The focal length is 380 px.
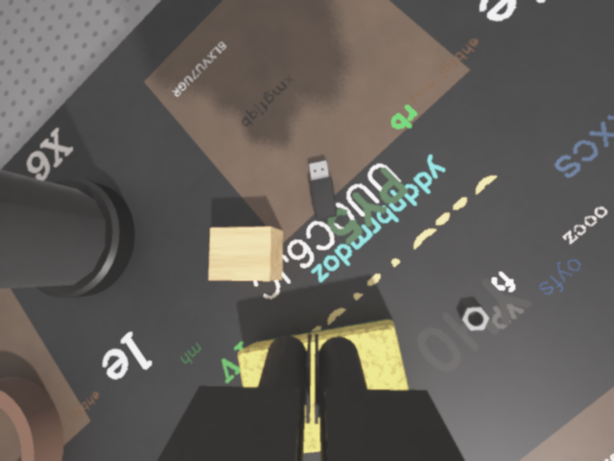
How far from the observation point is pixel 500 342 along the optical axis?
22.5cm

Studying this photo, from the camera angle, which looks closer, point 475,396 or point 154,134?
point 475,396

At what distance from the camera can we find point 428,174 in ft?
0.80

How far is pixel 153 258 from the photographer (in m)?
0.28

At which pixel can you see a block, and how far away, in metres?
(246, 254), 0.237 metres

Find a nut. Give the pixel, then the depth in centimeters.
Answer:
[483, 320], 22.3 centimeters

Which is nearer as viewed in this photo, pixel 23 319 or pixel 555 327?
pixel 555 327

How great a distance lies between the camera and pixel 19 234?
0.21 metres

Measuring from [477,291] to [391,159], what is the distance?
9.9 cm

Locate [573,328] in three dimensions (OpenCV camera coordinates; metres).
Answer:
(0.154, 0.057, 0.217)

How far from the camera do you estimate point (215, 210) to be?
0.28 meters

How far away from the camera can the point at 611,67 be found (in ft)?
0.74

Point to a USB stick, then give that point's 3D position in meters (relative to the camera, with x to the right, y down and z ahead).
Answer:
[322,191], at (0.010, -0.026, 0.249)

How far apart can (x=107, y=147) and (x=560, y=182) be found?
32.4 centimetres

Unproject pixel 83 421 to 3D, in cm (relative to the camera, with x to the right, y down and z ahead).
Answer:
(-16.7, 14.2, 28.1)

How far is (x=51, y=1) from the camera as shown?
140.5 centimetres

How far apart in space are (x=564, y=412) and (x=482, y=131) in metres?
0.17

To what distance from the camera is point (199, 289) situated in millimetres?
271

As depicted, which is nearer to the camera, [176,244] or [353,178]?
[353,178]

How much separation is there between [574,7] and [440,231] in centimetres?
16.2
